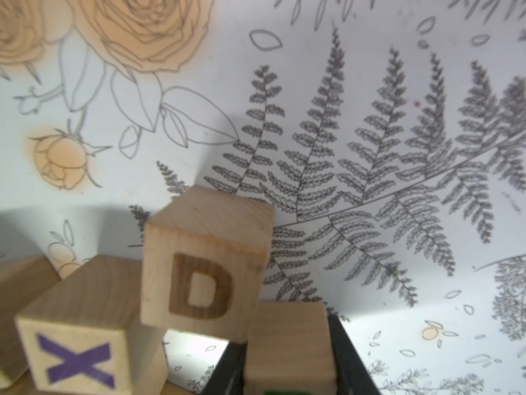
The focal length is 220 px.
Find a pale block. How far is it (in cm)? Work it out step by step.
Position in the image: (290, 364)
Edge pixels: (246, 351), (332, 351)
Size in pixels = 332 - 246 = 86 px
True size ~ 2.9 cm
Distance from the camera = focal length * true size / size in pixels = 220 * 2.9 / 86 = 7.4 cm
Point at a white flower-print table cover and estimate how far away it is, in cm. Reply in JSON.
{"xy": [406, 120], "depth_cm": 7.3}
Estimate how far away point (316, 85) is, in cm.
6.9
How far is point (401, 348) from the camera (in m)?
0.106
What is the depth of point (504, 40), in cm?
6.6
